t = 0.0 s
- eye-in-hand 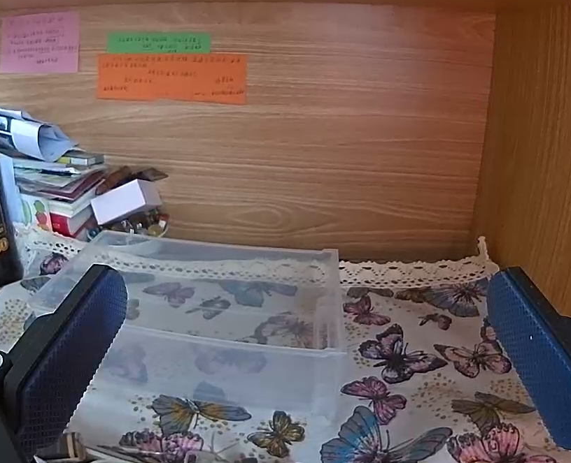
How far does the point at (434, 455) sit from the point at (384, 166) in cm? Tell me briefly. About 37.2 cm.
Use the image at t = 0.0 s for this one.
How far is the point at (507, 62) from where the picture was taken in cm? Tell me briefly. Maybe 42.8 cm.
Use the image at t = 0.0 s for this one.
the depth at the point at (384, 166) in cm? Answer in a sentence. It's about 53.9 cm away.
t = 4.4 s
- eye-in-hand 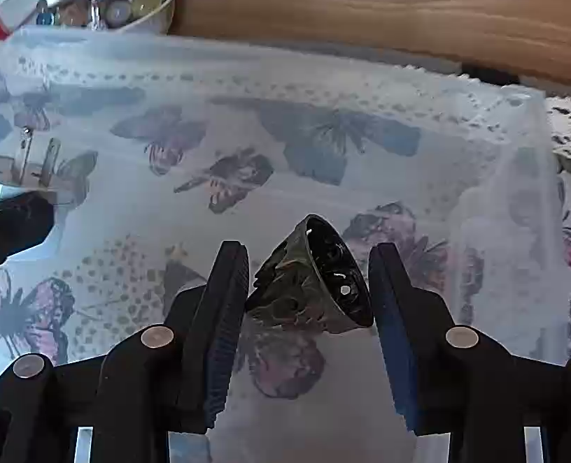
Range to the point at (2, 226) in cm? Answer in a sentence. I'd say 11.0 cm.
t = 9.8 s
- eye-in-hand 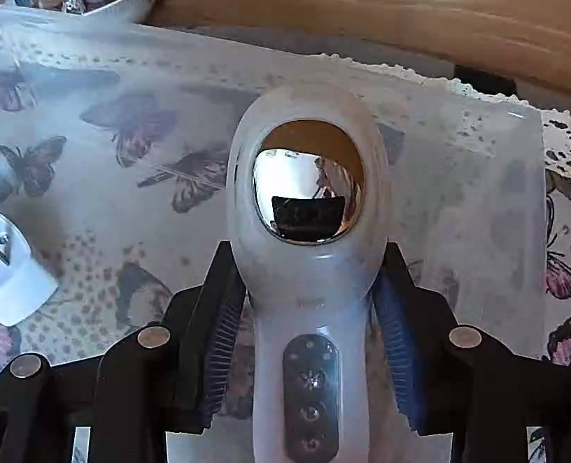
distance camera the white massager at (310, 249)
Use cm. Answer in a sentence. Its depth is about 9.9 cm.
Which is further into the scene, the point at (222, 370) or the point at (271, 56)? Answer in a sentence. The point at (271, 56) is farther.
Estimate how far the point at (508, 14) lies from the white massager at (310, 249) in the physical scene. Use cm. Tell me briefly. Around 22.4 cm.
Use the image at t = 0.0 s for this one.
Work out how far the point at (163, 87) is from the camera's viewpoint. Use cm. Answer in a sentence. Its depth is about 51.2 cm.
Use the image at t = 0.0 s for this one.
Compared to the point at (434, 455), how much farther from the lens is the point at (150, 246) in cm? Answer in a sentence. It's 20.6 cm deeper.
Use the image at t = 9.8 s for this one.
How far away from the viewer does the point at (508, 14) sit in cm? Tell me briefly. Around 21.7 cm.
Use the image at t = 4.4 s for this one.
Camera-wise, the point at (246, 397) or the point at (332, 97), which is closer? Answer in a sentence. The point at (246, 397) is the nearer one.
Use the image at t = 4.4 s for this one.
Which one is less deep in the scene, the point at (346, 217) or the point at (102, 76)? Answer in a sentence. Pretty sure it's the point at (346, 217).
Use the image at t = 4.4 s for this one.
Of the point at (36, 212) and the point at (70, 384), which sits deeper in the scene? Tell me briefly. Farther: the point at (36, 212)
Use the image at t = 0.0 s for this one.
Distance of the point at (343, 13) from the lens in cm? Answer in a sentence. The depth is 46.3 cm.
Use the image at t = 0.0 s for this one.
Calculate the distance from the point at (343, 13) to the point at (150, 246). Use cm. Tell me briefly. About 35.2 cm apart.
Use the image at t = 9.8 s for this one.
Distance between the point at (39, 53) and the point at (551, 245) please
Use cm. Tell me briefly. Around 30.3 cm, point to point.
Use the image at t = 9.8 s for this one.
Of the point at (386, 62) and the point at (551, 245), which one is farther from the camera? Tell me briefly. Looks like the point at (386, 62).
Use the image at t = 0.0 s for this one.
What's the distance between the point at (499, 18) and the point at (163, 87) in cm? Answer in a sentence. My estimate is 43.5 cm.
